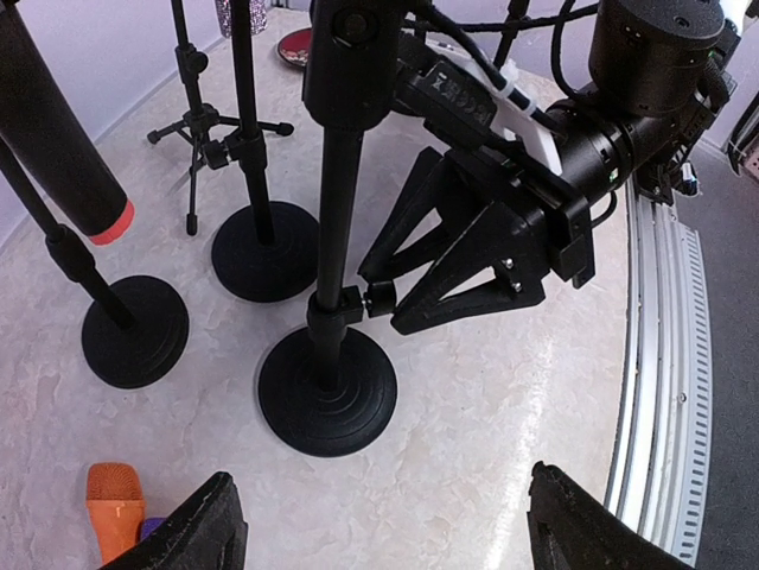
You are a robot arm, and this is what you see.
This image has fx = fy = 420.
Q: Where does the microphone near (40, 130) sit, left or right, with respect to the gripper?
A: Left
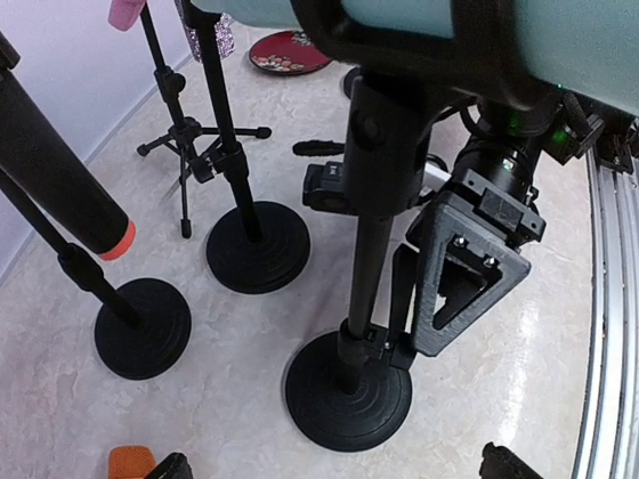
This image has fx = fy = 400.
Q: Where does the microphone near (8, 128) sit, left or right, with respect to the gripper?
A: Left
